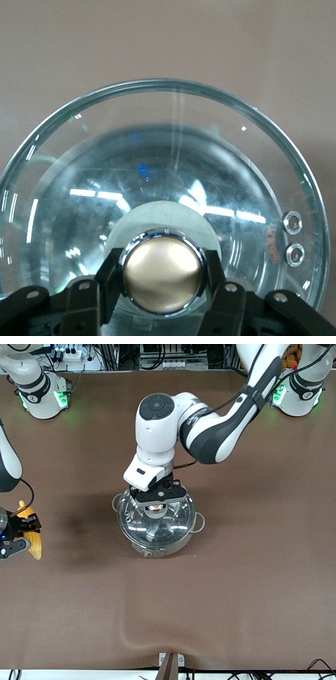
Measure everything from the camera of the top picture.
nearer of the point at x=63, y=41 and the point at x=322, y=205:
the point at x=322, y=205
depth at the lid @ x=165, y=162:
188 mm
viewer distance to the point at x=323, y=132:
395 mm
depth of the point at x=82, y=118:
188 mm
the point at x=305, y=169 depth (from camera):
179 mm
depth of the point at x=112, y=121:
186 mm
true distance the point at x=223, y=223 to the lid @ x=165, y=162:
58 mm
